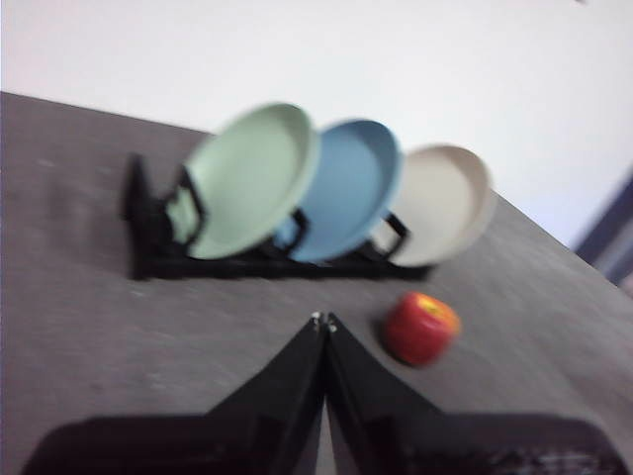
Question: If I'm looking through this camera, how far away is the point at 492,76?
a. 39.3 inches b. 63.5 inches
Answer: a

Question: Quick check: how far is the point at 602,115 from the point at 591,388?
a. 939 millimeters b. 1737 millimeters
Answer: a

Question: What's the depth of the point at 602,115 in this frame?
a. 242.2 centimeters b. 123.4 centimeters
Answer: b

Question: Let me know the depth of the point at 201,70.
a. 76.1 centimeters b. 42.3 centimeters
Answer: a

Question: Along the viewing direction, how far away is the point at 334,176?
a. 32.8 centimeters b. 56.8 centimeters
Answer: b

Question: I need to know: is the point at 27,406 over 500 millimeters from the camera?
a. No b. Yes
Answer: a

